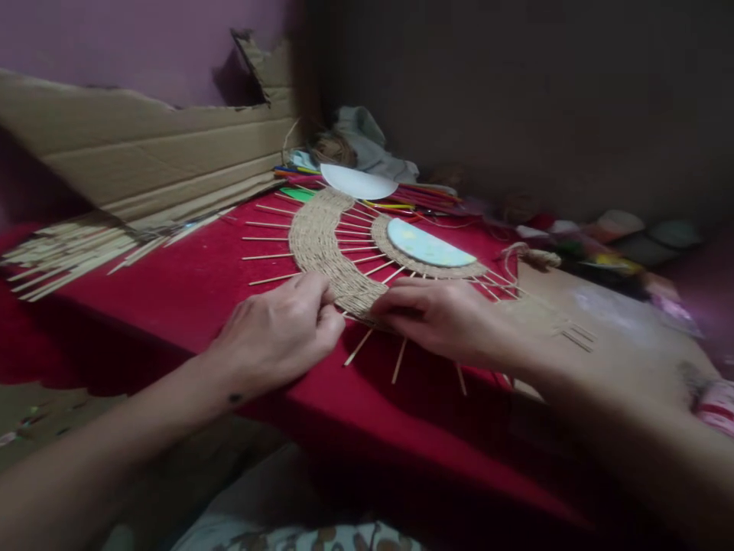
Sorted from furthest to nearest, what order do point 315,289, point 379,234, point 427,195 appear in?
point 427,195 > point 379,234 > point 315,289

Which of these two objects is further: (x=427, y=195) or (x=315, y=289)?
(x=427, y=195)

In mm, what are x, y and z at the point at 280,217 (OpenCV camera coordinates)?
(-115, -102, 322)

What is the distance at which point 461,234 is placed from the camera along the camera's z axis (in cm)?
40.0

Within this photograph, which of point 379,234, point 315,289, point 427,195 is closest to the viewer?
point 315,289

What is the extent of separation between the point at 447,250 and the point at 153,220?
33.0cm

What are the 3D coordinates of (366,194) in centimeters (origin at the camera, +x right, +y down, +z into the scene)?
(-0.1, -17.6, 39.4)

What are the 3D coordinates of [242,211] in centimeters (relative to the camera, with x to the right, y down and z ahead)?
(-16.1, -10.9, 31.3)

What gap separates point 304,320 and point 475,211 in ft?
1.512

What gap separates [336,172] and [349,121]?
0.431 ft

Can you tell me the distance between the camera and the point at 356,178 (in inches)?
15.79

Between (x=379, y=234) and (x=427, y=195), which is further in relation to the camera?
(x=427, y=195)

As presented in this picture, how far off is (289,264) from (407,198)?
271mm

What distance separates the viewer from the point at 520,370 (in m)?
0.146

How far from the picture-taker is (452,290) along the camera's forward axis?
6.33 inches

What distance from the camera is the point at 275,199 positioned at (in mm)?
351

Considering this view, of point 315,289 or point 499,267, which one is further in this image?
point 499,267

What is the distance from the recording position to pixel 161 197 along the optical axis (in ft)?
0.812

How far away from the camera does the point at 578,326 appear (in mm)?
282

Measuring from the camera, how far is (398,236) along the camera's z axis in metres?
0.322

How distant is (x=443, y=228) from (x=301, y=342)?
0.334 m

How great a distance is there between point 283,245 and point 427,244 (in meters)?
0.180

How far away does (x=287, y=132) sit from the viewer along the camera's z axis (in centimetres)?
37.1
